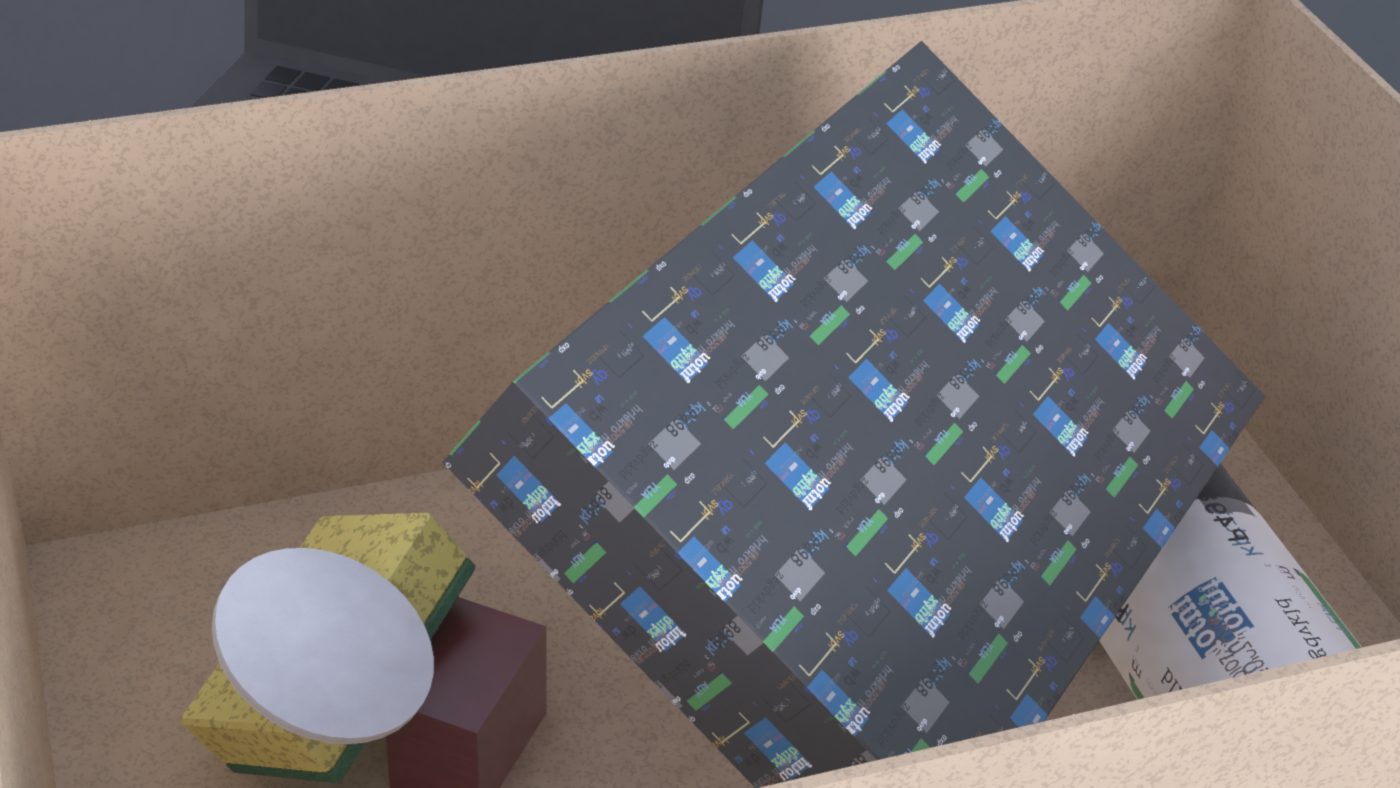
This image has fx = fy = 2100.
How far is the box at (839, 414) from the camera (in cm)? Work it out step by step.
Actual span ≈ 20.5 cm
Edges: (677, 245), (1081, 666)
Span in the image = √((1081 − 677)² + (666 − 245)²) = 583 px
Distance = focal length × actual span ÷ span in the image = 2100 × 20.5 ÷ 583 = 73.8 cm
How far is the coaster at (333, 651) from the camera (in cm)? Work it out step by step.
Actual span ≈ 8.5 cm
Edges: (220, 595), (425, 697)
Span in the image = √((425 − 220)² + (697 − 595)²) = 229 px
Distance = focal length × actual span ÷ span in the image = 2100 × 8.5 ÷ 229 = 77.9 cm
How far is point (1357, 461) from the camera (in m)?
0.97
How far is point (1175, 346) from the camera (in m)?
0.85
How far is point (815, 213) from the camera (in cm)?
78.4
